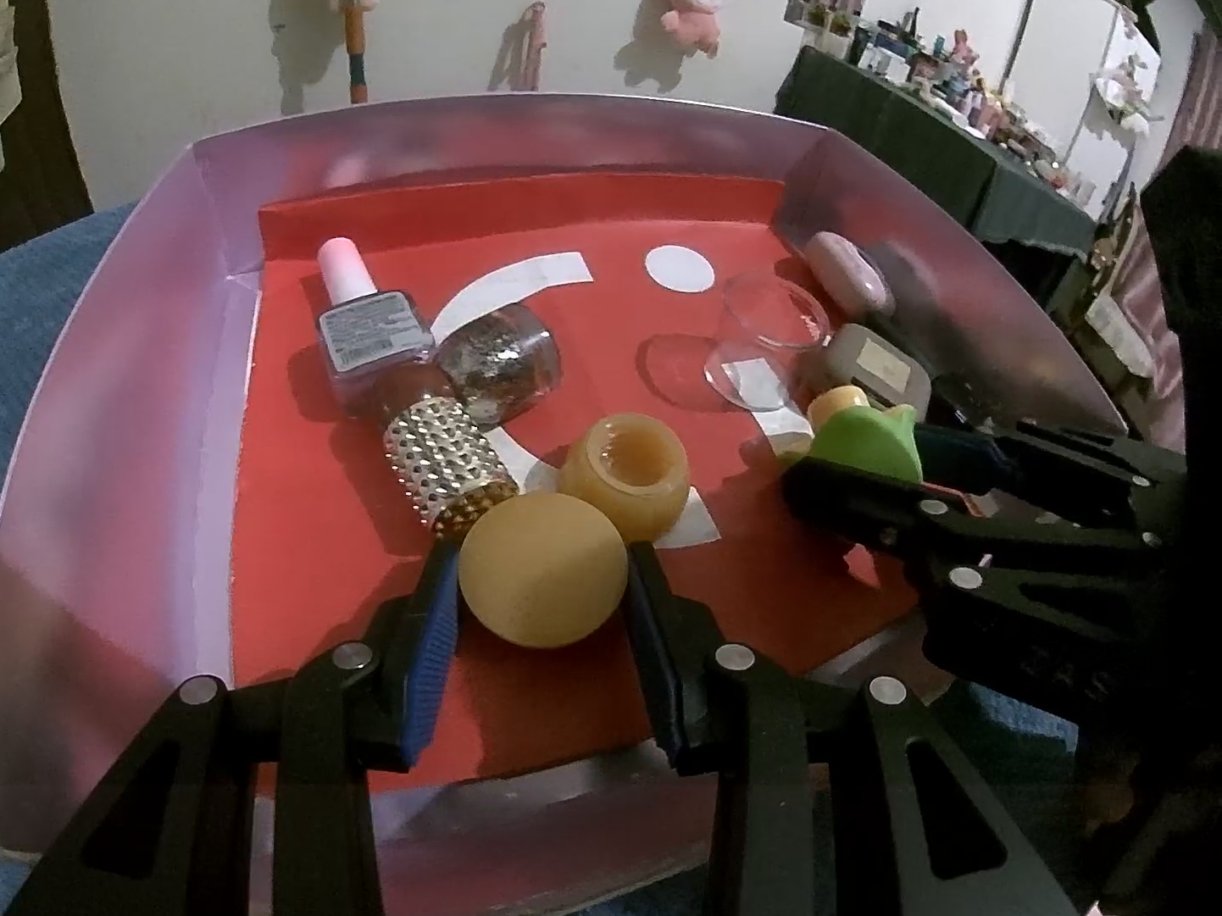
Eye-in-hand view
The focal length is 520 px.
Operator: is the studded cylinder less than 0.04 m across
Format: JSON
Robot: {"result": true}
Operator: The bottle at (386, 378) doesn't move. Which direction in the frame, up or down, does the yellow disc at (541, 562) have to travel to reach it? Format: JSON
Robot: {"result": "up"}
